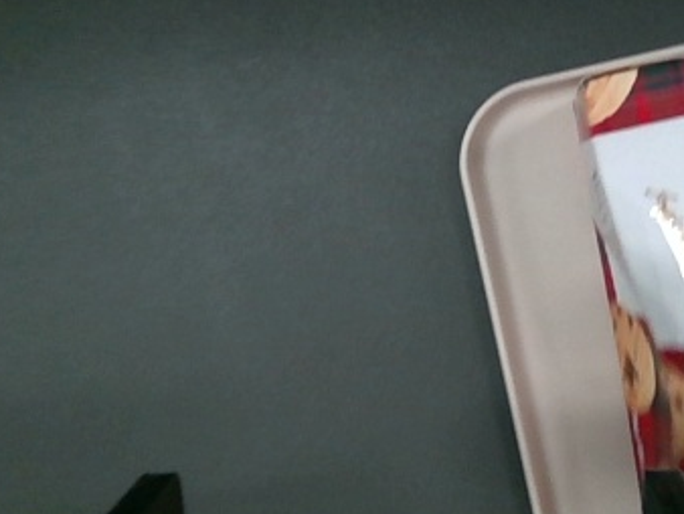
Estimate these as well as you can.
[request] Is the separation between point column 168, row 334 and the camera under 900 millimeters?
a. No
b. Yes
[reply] b
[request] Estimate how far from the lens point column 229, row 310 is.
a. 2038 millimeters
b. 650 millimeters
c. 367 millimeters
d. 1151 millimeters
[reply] c
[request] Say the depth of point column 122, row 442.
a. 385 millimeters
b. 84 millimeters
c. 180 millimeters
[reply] a
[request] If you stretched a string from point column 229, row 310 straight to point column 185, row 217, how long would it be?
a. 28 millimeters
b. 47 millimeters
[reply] b
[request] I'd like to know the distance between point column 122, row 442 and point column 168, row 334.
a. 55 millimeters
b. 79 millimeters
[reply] a
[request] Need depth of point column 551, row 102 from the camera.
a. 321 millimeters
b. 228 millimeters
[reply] a
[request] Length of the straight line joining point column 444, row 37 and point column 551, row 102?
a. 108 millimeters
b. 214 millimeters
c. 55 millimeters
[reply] c
